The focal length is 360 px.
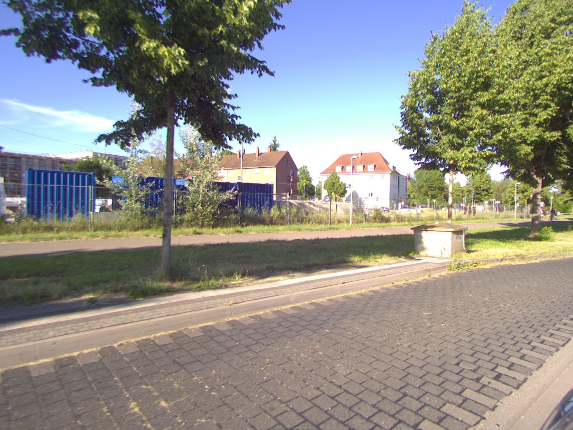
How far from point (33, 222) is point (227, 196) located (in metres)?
8.25

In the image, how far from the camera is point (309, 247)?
10.5 m

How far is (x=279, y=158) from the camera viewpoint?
77.1 m

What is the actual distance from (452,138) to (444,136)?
711 mm

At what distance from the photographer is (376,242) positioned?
43.4 ft

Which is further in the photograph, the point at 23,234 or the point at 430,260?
the point at 23,234

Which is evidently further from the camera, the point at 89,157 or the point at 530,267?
the point at 89,157

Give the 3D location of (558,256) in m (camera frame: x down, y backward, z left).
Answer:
(1.22, -10.65, -8.34)

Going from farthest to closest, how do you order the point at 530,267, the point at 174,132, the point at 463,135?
the point at 463,135 > the point at 530,267 > the point at 174,132

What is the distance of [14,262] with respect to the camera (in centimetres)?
786

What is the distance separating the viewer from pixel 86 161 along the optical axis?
73078 mm

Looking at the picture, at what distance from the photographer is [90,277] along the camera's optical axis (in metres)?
5.99

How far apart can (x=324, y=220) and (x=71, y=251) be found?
15.4 metres

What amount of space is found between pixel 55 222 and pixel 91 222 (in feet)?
3.99

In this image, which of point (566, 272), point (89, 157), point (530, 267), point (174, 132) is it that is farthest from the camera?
point (89, 157)

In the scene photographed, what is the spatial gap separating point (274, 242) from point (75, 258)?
6.00 meters

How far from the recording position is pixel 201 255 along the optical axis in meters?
8.85

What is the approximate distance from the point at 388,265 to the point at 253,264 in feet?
9.73

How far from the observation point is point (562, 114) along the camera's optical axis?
54.8 feet

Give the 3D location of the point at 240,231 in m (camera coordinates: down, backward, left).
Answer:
(0.75, -17.29, 2.23)

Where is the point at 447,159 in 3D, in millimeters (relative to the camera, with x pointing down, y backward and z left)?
(-1678, -10934, -5049)

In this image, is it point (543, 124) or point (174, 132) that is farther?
point (543, 124)

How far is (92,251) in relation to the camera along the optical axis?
31.2ft
